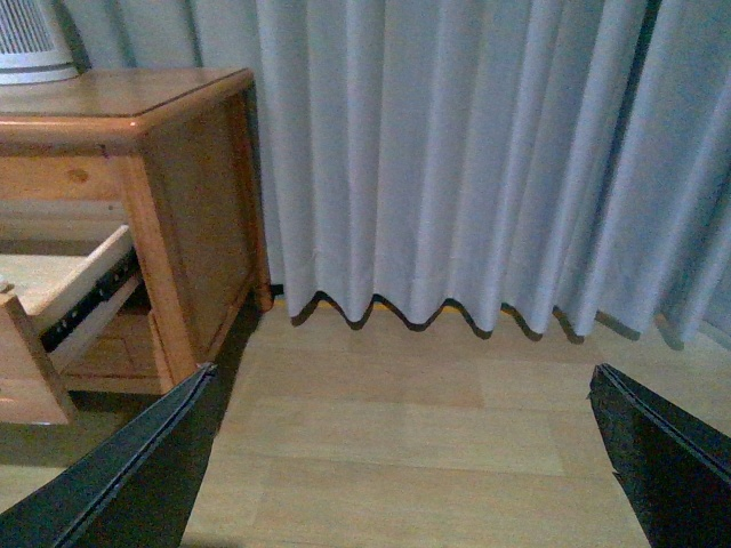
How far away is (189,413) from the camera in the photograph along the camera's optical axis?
8.5cm

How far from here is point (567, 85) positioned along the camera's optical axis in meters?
0.744

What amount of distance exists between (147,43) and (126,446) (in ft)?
2.905

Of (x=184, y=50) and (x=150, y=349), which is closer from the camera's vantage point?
(x=150, y=349)

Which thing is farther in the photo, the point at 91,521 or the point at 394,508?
the point at 394,508

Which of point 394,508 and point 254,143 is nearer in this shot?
point 394,508

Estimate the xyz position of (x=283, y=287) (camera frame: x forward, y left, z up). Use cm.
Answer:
(98.8, 17.7, -1.7)

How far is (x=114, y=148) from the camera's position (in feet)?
1.547

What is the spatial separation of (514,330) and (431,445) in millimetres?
384

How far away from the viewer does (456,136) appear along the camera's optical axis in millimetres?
784

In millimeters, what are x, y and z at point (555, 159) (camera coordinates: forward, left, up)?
(801, -336, 213)

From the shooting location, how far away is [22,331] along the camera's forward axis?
376 mm

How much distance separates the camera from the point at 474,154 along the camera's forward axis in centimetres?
81.3

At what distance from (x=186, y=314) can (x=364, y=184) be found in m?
0.400

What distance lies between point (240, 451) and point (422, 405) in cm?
31.7

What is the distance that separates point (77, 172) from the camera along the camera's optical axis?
1.639 feet

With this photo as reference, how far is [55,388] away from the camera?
0.415 metres
